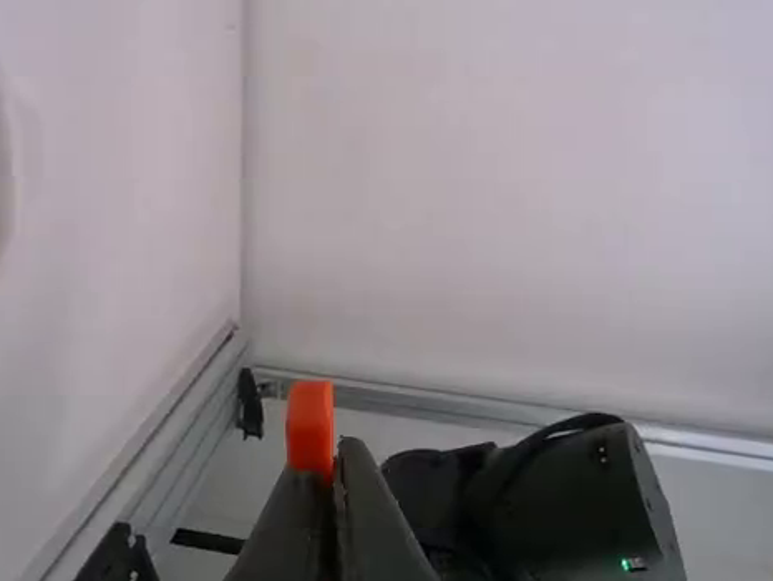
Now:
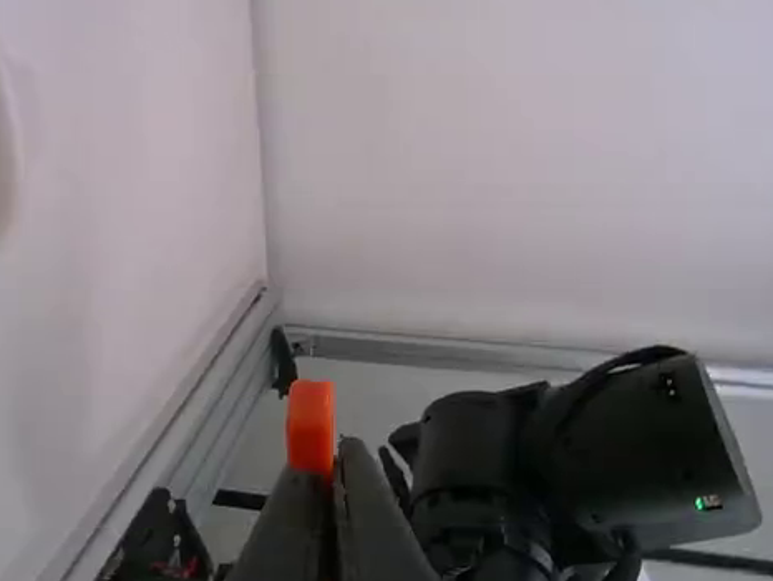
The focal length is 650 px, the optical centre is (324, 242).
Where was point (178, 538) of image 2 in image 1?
[135, 575]
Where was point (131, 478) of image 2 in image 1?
[93, 509]
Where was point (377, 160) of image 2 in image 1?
[353, 209]
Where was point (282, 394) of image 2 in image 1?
[247, 431]
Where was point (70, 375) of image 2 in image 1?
[42, 402]
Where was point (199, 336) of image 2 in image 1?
[169, 371]
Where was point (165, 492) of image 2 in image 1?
[126, 526]
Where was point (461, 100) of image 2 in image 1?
[437, 158]
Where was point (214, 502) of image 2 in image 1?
[173, 540]
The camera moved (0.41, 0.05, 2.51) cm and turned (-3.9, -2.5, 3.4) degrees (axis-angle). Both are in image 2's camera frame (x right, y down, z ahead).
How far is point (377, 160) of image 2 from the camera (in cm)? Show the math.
Same point in image 1: (353, 209)
Lens distortion: small
Corrected for the turn = (353, 209) rotated by (3.9, 2.5, -3.4) degrees = (378, 162)
Disparity in y = 162 − 160 = 2 px, too small to triangulate
Depth ≈ 89.6 cm
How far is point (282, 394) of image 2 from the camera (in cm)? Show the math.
Same point in image 1: (247, 431)
Lens distortion: small
Corrected for the turn = (247, 431) rotated by (3.9, 2.5, -3.4) degrees = (286, 387)
Disparity in y = 387 − 394 = -7 px, too small to triangulate
Depth ≈ 92.7 cm
